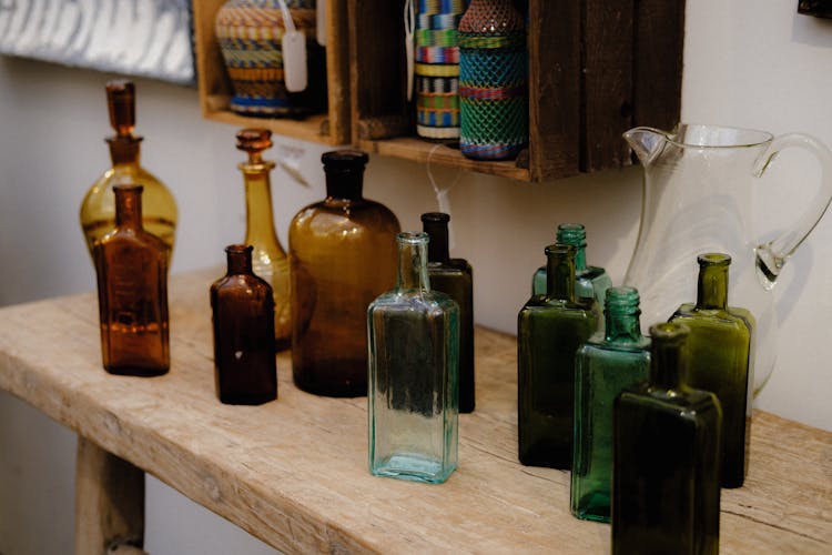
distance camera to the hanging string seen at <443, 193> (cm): 145.9
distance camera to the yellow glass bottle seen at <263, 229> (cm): 139.6
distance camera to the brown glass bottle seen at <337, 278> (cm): 126.9
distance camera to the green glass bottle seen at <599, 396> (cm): 105.5
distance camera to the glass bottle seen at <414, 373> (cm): 111.9
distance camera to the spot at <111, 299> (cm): 133.0
